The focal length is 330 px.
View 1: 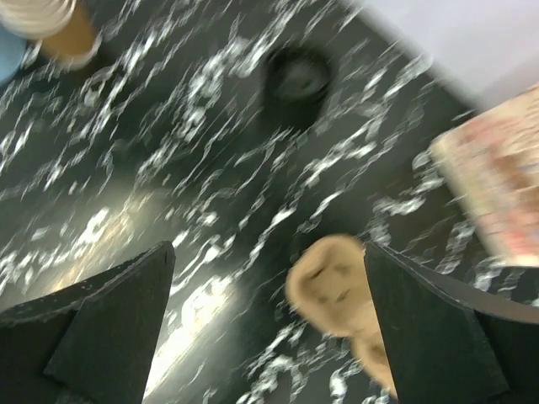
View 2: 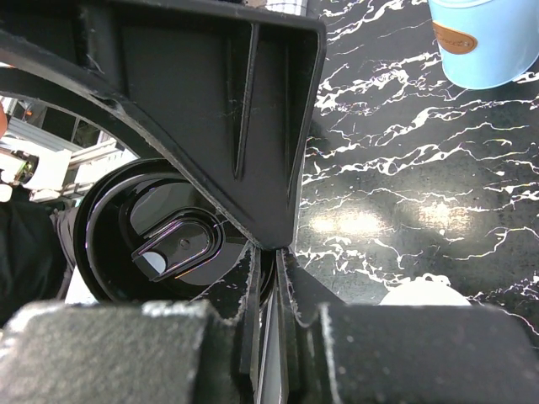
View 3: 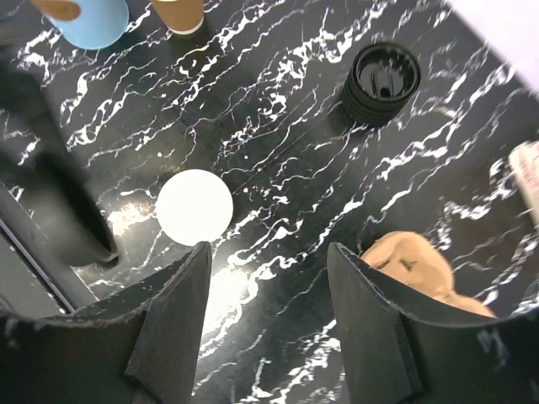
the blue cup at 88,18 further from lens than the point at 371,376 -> Yep.
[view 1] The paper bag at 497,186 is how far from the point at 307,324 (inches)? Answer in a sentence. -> In the real scene, the point at 307,324 and the paper bag at 497,186 are separated by 12.1 inches, point to point.
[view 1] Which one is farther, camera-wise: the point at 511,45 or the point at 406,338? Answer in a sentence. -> Out of the point at 511,45 and the point at 406,338, the one further from the camera is the point at 511,45.
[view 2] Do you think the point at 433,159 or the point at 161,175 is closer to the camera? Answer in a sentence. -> Between the point at 433,159 and the point at 161,175, the one more in the foreground is the point at 161,175.
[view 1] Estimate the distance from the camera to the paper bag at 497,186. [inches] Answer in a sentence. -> The paper bag at 497,186 has a depth from the camera of 16.5 inches.
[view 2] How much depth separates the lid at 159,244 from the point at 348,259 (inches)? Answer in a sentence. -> With the lid at 159,244 set to zero depth, the point at 348,259 sits at 10.9 inches.
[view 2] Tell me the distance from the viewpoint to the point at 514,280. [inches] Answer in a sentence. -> From where the picture was taken, the point at 514,280 is about 13.1 inches away.
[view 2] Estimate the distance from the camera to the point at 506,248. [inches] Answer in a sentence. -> The range from the camera to the point at 506,248 is 13.6 inches.
